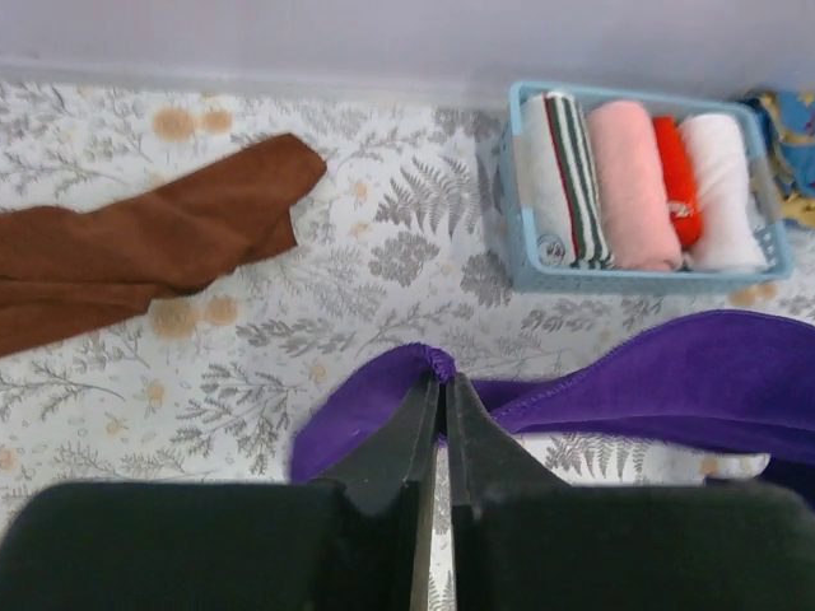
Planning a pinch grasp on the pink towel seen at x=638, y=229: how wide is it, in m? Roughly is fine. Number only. 0.07
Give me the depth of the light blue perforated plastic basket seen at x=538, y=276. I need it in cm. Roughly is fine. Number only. 52
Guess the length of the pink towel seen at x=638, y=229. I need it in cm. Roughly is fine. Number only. 19
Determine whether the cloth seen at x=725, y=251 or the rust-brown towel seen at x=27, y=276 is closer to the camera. rust-brown towel
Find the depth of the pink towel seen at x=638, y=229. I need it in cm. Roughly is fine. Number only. 54
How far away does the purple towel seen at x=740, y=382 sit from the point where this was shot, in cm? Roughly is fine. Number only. 29
